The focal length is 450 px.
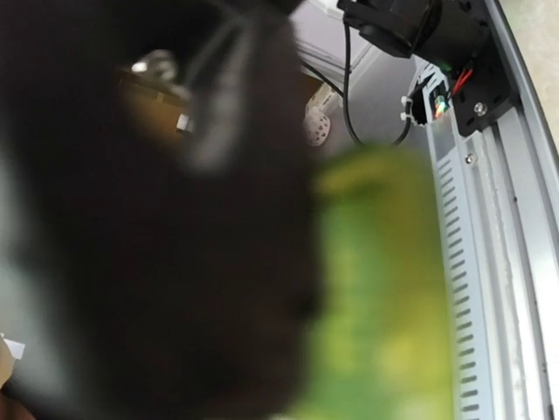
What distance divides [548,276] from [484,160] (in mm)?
128

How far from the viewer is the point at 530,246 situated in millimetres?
300

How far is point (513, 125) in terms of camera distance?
1.144ft

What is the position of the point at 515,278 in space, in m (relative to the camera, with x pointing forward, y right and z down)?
(0.304, 0.178, 0.050)

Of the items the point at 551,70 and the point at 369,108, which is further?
the point at 369,108

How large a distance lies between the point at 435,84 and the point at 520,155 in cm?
17.8

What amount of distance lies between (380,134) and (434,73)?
0.11 m

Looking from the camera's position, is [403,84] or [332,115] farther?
[332,115]

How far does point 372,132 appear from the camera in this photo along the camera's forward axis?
22.97 inches

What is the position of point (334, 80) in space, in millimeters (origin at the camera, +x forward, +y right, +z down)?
(729, 100, -218)

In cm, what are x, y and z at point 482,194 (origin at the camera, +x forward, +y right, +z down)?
(36.2, 17.8, -1.3)

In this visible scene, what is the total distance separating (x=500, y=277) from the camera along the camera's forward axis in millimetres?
318

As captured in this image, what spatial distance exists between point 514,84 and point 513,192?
99mm

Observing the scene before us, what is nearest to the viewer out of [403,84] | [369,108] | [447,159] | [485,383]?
[485,383]

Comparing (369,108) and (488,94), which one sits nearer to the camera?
(488,94)

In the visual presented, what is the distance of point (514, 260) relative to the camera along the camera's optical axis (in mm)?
310

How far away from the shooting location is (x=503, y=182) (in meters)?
0.34

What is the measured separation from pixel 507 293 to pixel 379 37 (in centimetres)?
23.8

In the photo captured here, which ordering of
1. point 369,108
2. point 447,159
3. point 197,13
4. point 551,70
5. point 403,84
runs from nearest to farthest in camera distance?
point 197,13
point 551,70
point 447,159
point 403,84
point 369,108

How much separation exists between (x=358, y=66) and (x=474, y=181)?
38.0cm

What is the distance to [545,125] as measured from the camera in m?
0.32

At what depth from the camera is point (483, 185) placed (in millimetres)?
363

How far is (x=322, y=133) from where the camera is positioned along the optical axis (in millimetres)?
735
